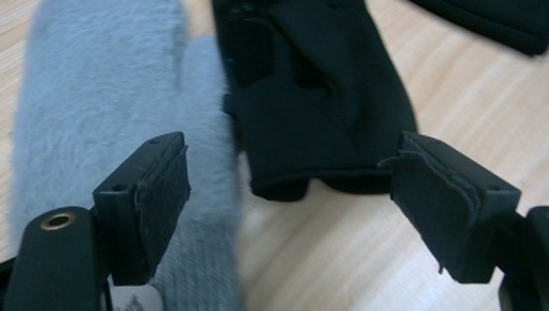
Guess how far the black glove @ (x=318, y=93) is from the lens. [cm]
Approx. 15.6 centimetres
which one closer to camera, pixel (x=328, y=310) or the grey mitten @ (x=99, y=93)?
Pixel (x=328, y=310)
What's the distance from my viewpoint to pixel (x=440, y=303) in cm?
Approx. 13.3 centimetres
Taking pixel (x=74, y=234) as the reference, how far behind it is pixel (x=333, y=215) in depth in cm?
Approx. 8.5 centimetres
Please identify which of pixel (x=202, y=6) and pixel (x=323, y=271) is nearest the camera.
Pixel (x=323, y=271)
